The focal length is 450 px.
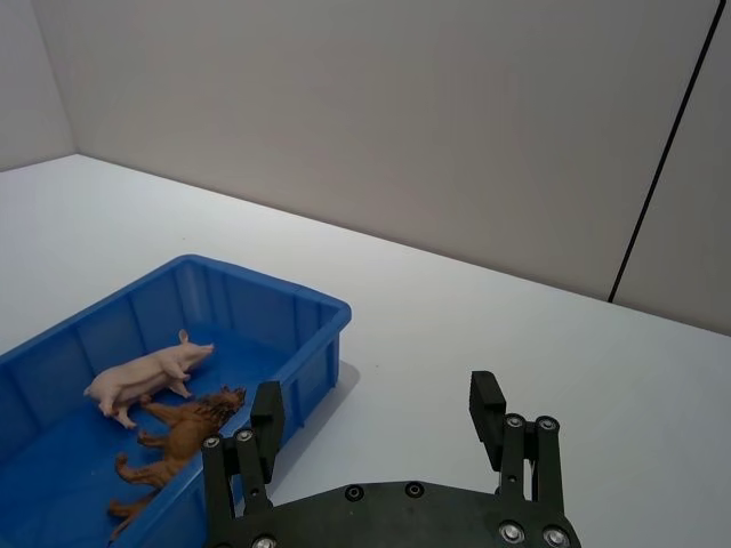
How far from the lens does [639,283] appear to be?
0.468 m

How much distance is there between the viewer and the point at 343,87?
1.738ft

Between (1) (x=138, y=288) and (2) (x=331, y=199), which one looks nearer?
(1) (x=138, y=288)

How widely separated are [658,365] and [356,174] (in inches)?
15.24

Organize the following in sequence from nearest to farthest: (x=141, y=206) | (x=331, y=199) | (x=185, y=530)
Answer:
1. (x=185, y=530)
2. (x=331, y=199)
3. (x=141, y=206)

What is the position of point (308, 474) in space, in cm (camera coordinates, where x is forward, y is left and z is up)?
(30.5, 3.7, -13.6)

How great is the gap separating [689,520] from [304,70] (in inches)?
21.85

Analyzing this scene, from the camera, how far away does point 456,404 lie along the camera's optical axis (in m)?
0.361

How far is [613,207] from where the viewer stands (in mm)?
446

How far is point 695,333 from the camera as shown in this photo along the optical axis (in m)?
0.436

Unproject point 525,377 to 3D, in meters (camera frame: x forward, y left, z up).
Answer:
(0.388, -0.141, -0.089)

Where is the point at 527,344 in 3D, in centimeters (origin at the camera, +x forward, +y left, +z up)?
(42.4, -15.5, -6.6)

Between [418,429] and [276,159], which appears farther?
[276,159]

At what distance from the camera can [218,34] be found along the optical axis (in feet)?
1.901

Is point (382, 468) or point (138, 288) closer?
point (382, 468)

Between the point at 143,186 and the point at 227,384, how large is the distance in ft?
1.601

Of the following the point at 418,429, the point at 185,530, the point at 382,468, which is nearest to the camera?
the point at 185,530

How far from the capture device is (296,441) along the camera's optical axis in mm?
327

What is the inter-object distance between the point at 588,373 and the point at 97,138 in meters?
0.867

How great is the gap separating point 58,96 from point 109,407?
2.447ft

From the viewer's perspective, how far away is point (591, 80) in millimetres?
406

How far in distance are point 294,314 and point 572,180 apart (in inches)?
12.16

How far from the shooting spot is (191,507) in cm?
23.6
